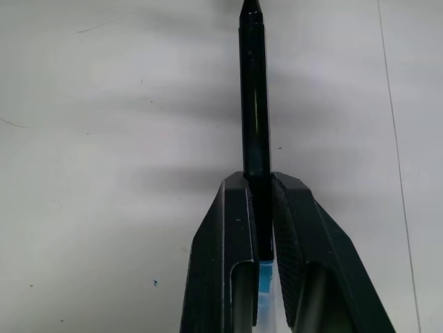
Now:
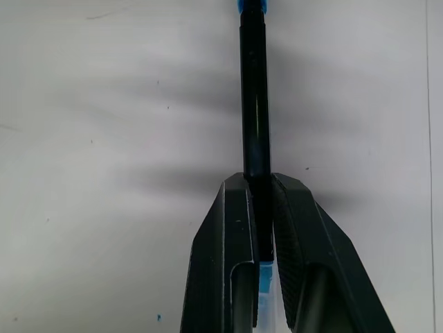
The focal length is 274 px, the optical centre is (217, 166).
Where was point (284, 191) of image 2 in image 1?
on the gripper
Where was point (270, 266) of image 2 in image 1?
on the gripper
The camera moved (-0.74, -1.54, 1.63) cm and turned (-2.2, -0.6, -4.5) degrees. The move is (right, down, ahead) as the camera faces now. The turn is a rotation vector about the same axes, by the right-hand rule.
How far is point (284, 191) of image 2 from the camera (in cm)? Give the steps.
Same point in image 1: it moves with the camera, so can't triangulate
Depth by eye: about 7.7 cm
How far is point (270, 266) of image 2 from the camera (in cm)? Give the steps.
Same point in image 1: it moves with the camera, so can't triangulate
Depth by eye: about 9.4 cm
